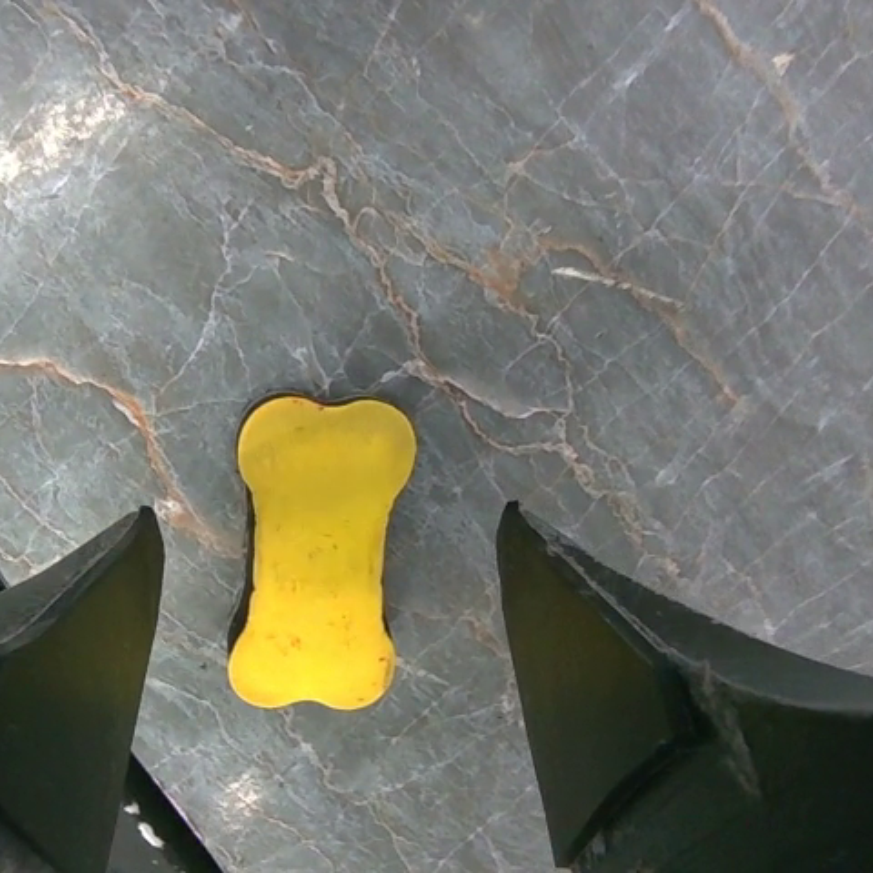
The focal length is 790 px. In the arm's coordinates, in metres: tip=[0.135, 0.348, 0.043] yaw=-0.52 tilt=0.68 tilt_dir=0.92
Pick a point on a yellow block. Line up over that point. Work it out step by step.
Yellow block: at (322, 455)
Spot straight below the gripper: (321, 501)
Offset right in the picture: about 0.001 m
Offset up in the picture: about 0.011 m
Picture right, in the arm's axes = (cos(yaw), sin(yaw)) = (cos(-0.52), sin(-0.52)) = (0.868, -0.497)
Picture up, in the arm's axes = (-sin(yaw), cos(yaw)) = (0.497, 0.868)
Move = offset right * picture right + offset up * picture up = 0.001 * (0.868, -0.497) + 0.011 * (0.497, 0.868) = (0.006, 0.009) m
New position = tip + move = (0.135, 0.348) + (0.006, 0.009) = (0.141, 0.357) m
Length of the move = sqrt(0.006^2 + 0.009^2) = 0.011 m
Lined up before moving (within 0.02 m)? 0.011 < 0.02, so yes
